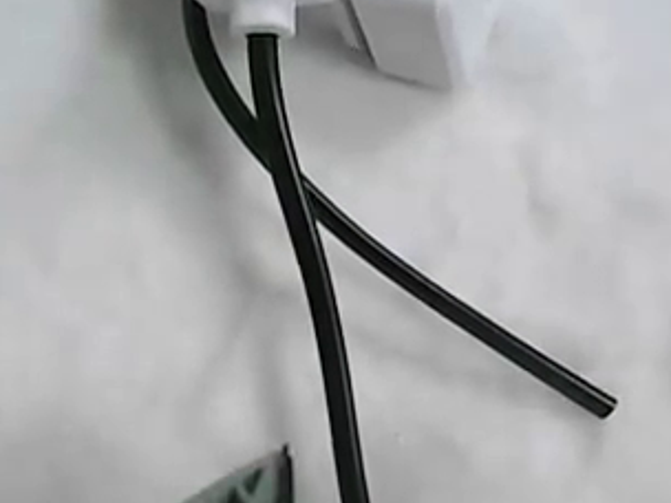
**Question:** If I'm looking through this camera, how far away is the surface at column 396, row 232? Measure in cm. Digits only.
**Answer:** 18.3

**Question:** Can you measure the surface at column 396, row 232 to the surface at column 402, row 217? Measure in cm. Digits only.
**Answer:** 0.3

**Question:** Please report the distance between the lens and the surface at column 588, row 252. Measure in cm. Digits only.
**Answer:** 18.2

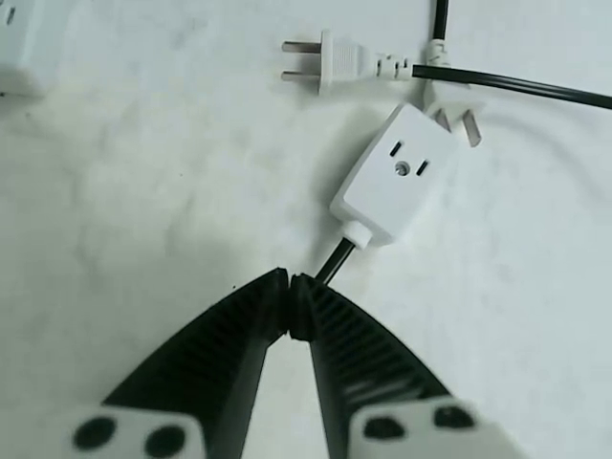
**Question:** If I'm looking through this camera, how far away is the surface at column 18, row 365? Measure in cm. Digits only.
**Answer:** 14.7

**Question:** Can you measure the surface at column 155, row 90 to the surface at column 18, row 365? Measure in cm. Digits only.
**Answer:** 11.1

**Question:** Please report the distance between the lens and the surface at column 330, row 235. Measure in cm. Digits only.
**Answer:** 17.2

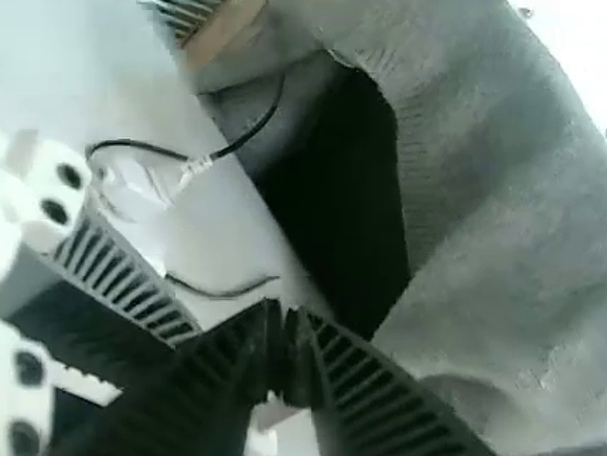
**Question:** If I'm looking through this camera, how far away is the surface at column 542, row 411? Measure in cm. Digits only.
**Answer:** 33.4

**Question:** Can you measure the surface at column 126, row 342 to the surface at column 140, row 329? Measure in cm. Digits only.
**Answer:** 0.3

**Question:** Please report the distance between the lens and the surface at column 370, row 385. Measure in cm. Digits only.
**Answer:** 10.5

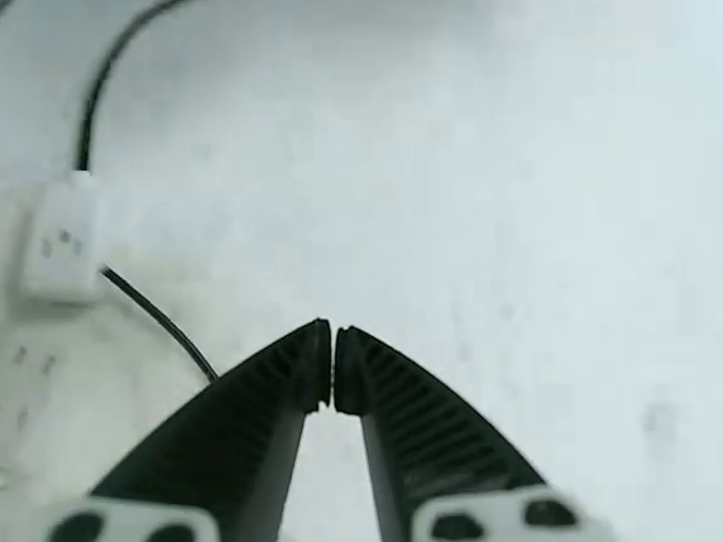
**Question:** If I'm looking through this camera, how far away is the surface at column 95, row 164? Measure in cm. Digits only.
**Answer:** 26.5

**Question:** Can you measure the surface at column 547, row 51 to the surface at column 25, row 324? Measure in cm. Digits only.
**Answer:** 29.0

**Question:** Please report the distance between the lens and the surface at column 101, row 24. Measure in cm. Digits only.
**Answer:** 28.3

